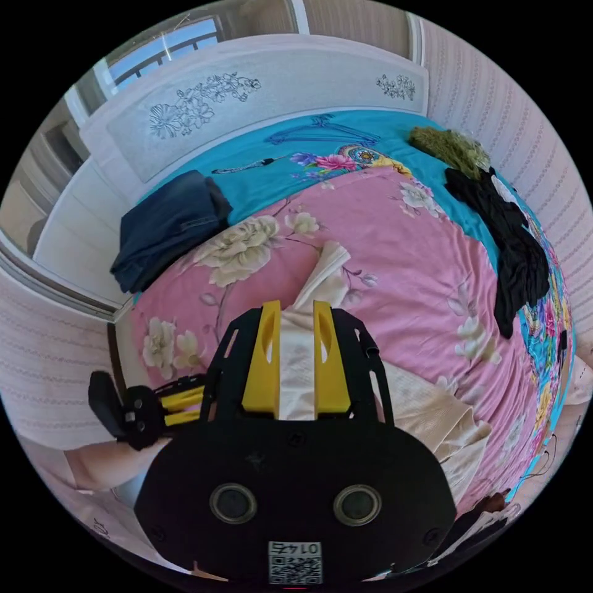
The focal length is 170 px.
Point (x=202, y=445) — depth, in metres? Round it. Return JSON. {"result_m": 0.04}
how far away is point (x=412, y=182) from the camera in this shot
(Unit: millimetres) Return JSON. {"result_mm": 334}
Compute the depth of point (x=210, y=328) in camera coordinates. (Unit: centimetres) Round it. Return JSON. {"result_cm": 25}
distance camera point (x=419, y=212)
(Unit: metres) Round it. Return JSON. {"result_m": 0.29}
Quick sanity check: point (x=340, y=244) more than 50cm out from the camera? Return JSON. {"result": false}
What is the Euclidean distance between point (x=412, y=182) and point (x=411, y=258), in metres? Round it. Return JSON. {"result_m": 0.27}
